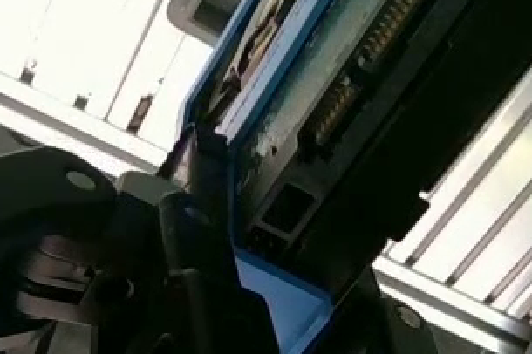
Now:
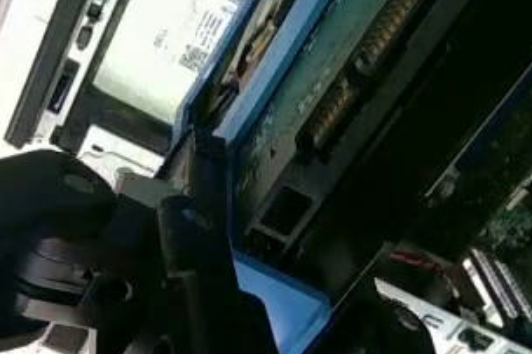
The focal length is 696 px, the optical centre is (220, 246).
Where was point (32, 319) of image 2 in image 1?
on the gripper
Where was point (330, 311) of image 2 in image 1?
moved
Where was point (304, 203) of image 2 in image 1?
moved
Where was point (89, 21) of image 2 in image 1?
out of view
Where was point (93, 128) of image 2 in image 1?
out of view
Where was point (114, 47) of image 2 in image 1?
out of view
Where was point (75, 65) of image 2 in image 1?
out of view
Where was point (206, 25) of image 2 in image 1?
out of view
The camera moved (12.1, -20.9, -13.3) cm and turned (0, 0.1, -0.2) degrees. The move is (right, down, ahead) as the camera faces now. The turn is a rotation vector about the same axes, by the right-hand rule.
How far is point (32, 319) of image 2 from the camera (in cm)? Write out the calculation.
Same point in image 1: it moves with the camera, so can't triangulate
Depth by eye ≈ 10.7 cm
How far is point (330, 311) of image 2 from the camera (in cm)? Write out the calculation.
Same point in image 1: it moved, so can't triangulate
Depth by eye ≈ 13.2 cm
